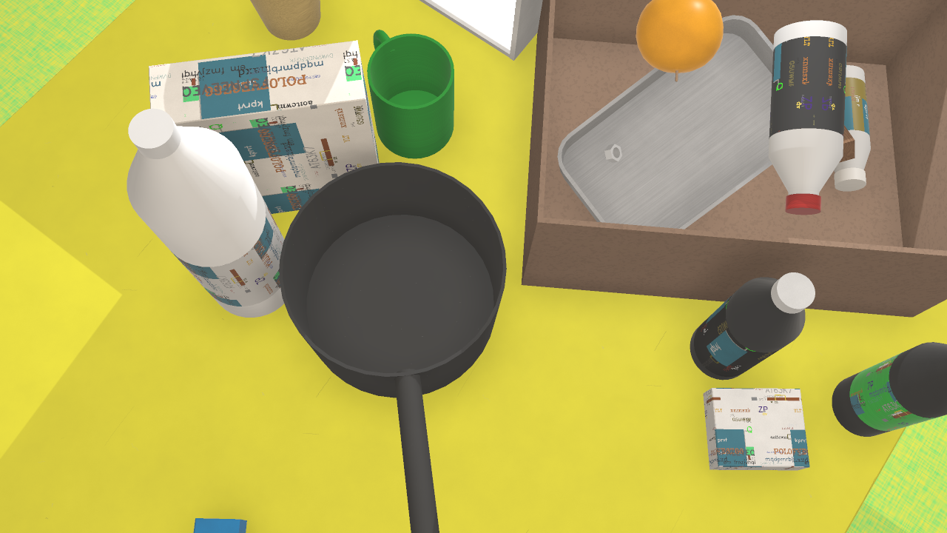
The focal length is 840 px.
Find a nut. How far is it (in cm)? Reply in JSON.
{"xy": [615, 152], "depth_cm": 87.0}
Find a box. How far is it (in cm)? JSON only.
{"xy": [755, 429], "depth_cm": 78.9}
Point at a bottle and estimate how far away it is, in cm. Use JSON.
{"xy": [807, 109], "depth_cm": 74.3}
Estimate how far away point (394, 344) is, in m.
0.834
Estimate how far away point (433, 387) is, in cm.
80.4
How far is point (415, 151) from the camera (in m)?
0.890
